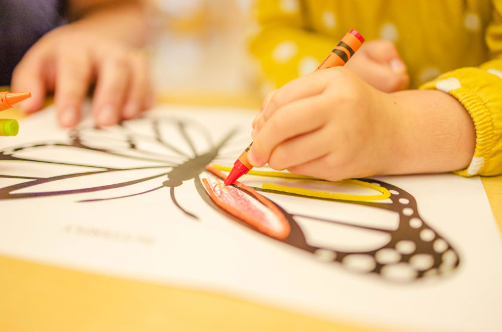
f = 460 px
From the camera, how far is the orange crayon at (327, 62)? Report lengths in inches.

Approximately 7.8 in.

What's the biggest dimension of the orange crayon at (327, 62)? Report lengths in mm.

86 mm.

